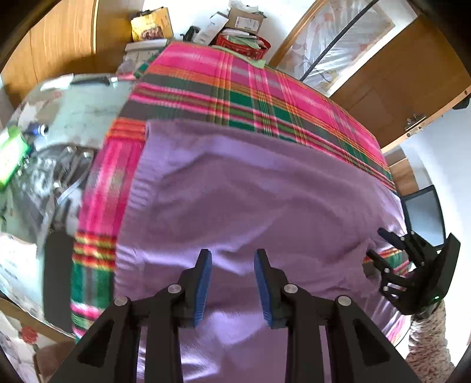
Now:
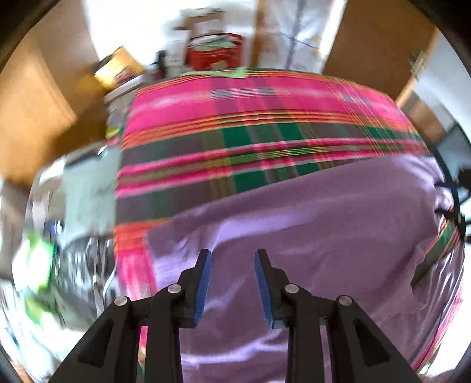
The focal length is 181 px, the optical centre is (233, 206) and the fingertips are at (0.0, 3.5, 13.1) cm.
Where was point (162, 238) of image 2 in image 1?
[163, 130]
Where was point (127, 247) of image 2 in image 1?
[122, 134]
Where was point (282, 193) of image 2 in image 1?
[270, 143]
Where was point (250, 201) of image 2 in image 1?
[243, 136]
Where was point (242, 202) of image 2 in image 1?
[236, 134]
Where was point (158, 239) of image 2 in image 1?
[159, 128]
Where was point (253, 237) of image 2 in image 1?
[239, 161]
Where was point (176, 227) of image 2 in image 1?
[177, 128]
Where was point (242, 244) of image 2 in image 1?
[228, 161]
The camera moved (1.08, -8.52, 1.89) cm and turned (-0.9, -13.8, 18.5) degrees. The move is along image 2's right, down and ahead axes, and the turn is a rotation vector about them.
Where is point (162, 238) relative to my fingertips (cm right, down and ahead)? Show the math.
In image 1: (163, 130)
Lens distortion: too large to triangulate
Depth by eye ≈ 14.4 cm
Right of the camera ≈ -6.1 cm
Down from the camera ≈ 2.7 cm
From the fingertips = (right, down, depth) − fingertips = (-6.1, 2.7, 14.4) − (0.0, 3.5, 13.1) = (-6.1, -0.8, 1.3) cm
Between the fingers? no
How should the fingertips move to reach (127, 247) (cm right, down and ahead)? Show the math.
In image 1: (122, 134)
Lens distortion: too large to triangulate
Depth by eye ≈ 16.5 cm
Right of the camera ≈ -11.3 cm
Down from the camera ≈ 4.3 cm
From the fingertips = (right, down, depth) − fingertips = (-11.3, 4.3, 16.5) − (0.0, 3.5, 13.1) = (-11.3, 0.8, 3.4) cm
Between the fingers? no
